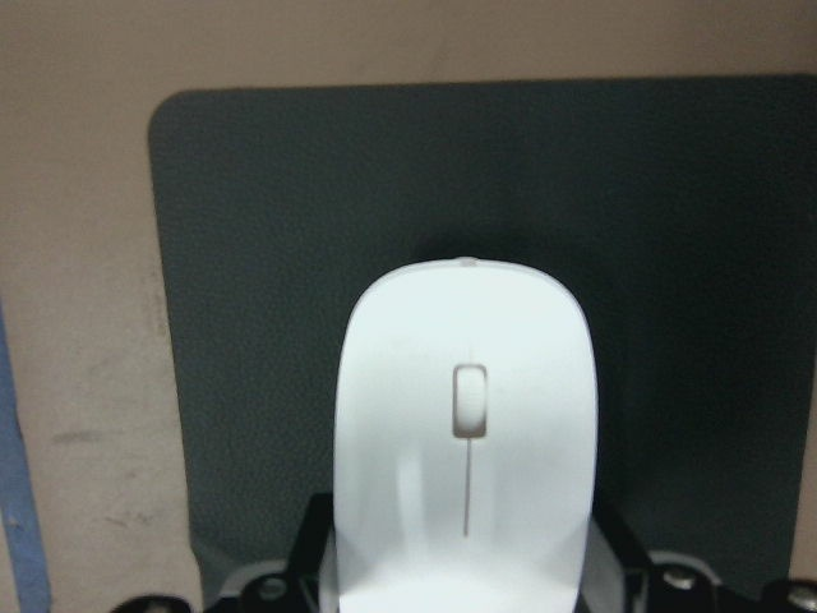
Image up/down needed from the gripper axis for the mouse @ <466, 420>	Up
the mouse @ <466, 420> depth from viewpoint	13.2 cm
